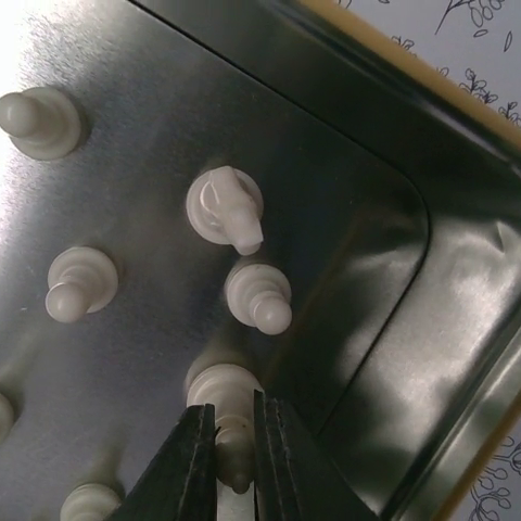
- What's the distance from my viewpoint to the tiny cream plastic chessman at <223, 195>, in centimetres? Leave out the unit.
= 10
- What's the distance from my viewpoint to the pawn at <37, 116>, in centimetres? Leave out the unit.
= 10
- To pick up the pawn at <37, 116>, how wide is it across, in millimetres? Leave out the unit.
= 16
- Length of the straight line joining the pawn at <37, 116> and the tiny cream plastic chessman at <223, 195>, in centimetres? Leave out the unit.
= 4
